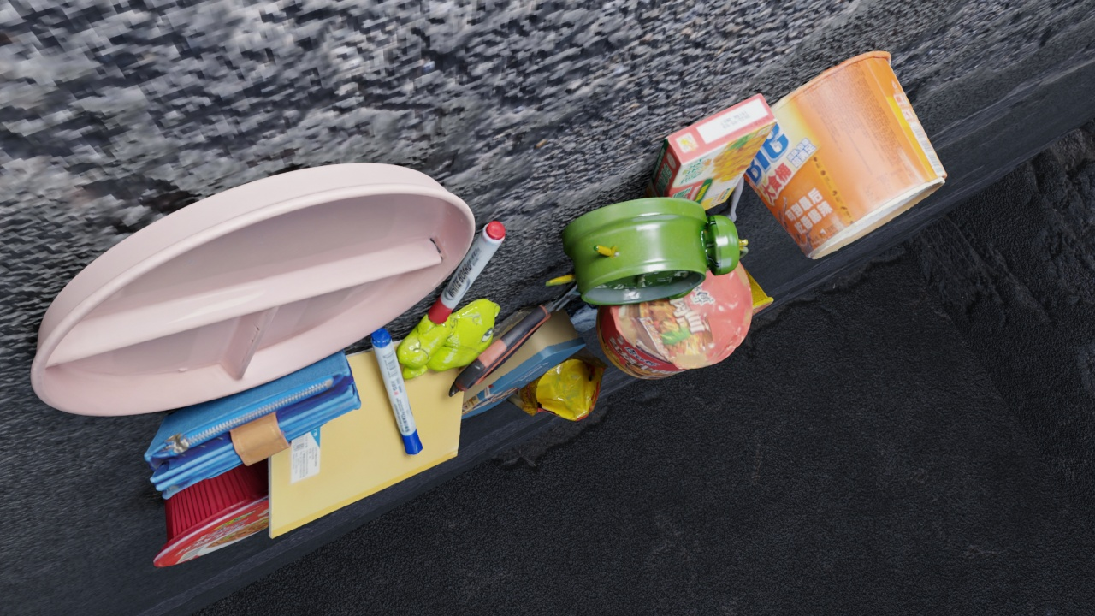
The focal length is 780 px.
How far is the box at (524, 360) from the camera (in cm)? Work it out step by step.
Edges: (462, 406), (577, 331)
Real size parallel to the image plane ≈ 15.0 cm
Size in pixels = √((577 − 462)² + (406 − 331)²) = 137 px
Distance = focal length × real size ÷ size in pixels = 780 × 15.0 ÷ 137 = 85.4 cm
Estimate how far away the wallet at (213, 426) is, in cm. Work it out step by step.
Edges: (148, 464), (353, 380)
Real size parallel to the image plane ≈ 14.9 cm
Size in pixels = √((353 − 148)² + (464 − 380)²) = 222 px
Distance = focal length × real size ÷ size in pixels = 780 × 14.9 ÷ 222 = 52.4 cm
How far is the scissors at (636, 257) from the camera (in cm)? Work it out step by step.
Edges: (565, 253), (707, 253)
Real size parallel to the image plane ≈ 14.8 cm
Size in pixels = 707 − 565 = 142 px
Distance = focal length × real size ÷ size in pixels = 780 × 14.8 ÷ 142 = 81.3 cm
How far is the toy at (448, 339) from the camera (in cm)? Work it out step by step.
Edges: (396, 353), (495, 324)
Real size parallel to the image plane ≈ 8.9 cm
Size in pixels = √((495 − 396)² + (353 − 324)²) = 103 px
Distance = focal length × real size ÷ size in pixels = 780 × 8.9 ÷ 103 = 67.4 cm
